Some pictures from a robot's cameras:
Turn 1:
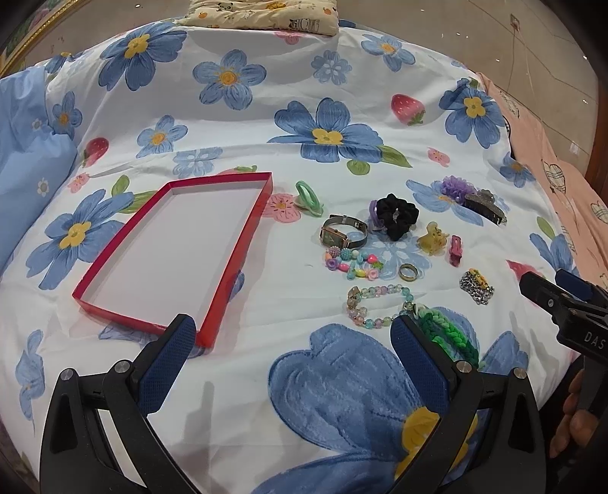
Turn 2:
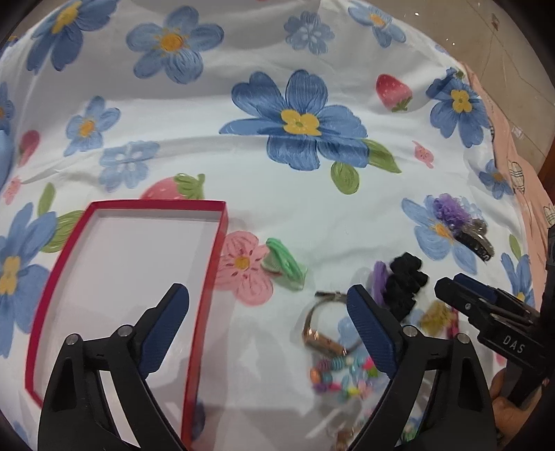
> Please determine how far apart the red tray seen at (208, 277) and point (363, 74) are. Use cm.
51.6 centimetres.
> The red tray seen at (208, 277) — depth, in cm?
17.3 centimetres.
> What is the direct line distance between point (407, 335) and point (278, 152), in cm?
29.3 centimetres.
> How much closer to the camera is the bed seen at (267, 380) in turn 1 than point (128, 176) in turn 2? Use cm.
12.9 centimetres.
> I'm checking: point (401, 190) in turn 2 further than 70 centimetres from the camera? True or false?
False.
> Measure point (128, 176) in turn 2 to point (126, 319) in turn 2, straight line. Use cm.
21.9 centimetres.
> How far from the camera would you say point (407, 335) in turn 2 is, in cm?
6.4 centimetres.
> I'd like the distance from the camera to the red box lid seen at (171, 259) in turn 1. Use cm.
27.2 centimetres.
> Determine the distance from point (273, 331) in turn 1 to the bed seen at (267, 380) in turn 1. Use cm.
4.9 centimetres.
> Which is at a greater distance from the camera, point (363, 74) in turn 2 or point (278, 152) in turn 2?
Point (363, 74) in turn 2.
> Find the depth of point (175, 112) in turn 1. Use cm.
46.9 centimetres.
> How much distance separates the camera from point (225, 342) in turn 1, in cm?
18.3 centimetres.
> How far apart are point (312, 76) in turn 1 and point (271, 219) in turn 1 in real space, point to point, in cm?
46.1 centimetres.
